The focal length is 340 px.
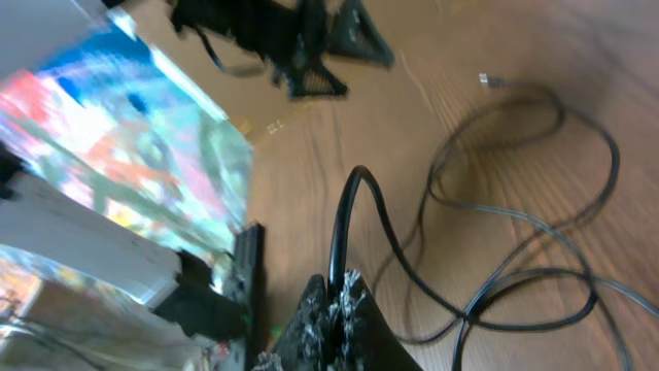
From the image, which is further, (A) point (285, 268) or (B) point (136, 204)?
(B) point (136, 204)

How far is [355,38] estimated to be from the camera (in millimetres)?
311

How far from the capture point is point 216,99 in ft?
2.885

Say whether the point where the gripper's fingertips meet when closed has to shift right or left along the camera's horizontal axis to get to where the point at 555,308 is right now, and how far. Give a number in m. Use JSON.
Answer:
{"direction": "right", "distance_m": 0.220}

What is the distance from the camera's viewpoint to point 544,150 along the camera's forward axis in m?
0.422

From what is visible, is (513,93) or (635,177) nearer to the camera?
(635,177)

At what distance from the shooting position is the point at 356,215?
545mm

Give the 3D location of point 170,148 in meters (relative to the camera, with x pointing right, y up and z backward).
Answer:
(-0.466, 0.105, -0.994)

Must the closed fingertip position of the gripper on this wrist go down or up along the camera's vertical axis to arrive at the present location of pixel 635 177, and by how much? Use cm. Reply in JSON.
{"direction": "up", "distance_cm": 4.1}

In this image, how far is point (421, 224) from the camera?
0.464 meters

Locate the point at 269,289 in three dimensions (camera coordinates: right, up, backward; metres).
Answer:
(-0.096, -0.176, -0.560)

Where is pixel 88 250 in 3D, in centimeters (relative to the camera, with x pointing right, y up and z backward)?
(-25.6, -7.2, -35.5)

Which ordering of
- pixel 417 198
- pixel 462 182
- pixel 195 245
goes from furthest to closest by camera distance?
pixel 195 245 > pixel 417 198 > pixel 462 182

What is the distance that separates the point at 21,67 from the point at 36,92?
777 mm

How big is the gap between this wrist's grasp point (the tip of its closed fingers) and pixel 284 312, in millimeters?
451

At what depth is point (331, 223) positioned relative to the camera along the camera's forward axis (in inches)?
22.49

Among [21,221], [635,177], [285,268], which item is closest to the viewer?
[21,221]

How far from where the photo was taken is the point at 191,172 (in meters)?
1.063

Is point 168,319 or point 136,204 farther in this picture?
point 136,204

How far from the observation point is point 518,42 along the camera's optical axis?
57.1 centimetres

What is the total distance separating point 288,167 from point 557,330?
0.572m

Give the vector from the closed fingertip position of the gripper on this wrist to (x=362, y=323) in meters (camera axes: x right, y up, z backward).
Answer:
(0.007, 0.008, 0.029)

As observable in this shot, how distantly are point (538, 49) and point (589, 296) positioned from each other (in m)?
0.405

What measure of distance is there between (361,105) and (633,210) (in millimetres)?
512

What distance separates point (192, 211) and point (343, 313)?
1216mm

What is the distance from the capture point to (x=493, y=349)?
12.84 inches

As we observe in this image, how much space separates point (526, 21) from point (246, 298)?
2.244ft
